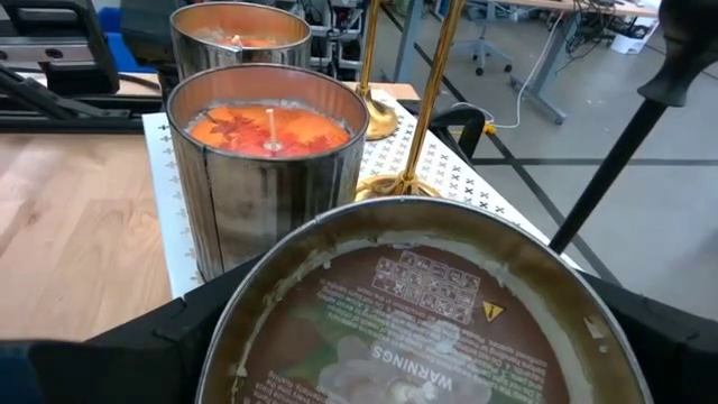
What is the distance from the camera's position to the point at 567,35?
7.877ft

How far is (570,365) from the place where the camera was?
7.5 cm

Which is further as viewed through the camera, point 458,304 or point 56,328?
point 56,328

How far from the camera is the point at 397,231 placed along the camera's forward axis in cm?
8.5

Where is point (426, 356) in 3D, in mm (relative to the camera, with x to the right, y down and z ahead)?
(14, 32, 76)

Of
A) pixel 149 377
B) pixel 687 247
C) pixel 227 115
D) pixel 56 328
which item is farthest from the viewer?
pixel 687 247

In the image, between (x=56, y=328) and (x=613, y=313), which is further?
(x=56, y=328)

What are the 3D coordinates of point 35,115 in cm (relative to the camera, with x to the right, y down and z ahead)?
(-40.5, -11.3, 44.9)

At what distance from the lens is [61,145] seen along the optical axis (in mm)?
445

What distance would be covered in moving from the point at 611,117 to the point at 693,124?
793 mm

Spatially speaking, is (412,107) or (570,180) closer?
(412,107)

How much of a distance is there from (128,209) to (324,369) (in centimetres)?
39.1

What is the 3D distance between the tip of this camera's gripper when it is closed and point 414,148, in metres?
0.10

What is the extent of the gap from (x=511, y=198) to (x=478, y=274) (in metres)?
2.00

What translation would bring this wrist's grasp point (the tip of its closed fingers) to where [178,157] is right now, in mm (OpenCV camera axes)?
(-74, -35, 18)

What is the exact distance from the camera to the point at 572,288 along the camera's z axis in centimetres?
7.4

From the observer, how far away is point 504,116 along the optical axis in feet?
8.53

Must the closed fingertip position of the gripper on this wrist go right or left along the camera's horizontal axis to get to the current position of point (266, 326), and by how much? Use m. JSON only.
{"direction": "left", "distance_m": 0.031}

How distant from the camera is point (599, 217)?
1.93m

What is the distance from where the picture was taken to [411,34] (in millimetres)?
2384

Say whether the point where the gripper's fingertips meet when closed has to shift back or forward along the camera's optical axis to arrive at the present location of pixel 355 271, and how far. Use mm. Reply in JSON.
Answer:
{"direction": "back", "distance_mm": 26}

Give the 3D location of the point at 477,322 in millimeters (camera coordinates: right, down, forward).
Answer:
(25, 25, 79)

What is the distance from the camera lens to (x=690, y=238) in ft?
6.24

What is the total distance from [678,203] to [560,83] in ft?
5.27

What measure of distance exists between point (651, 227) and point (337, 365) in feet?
7.95

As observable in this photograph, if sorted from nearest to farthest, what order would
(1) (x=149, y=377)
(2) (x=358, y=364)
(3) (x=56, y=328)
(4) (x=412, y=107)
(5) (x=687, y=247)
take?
(1) (x=149, y=377) < (2) (x=358, y=364) < (3) (x=56, y=328) < (4) (x=412, y=107) < (5) (x=687, y=247)

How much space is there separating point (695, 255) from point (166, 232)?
241.1 centimetres
